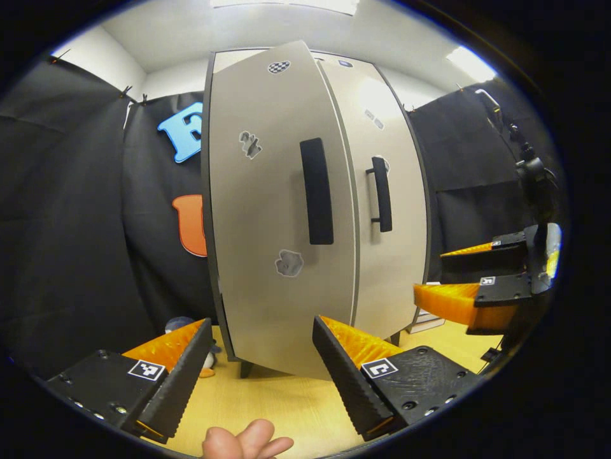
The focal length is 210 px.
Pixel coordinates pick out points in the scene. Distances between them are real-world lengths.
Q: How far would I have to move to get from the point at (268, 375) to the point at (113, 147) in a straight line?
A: About 116.2 cm
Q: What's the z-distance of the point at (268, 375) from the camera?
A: About 41.8 cm
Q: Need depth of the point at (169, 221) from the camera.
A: About 72.6 cm
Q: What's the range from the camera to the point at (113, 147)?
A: About 52.1 cm
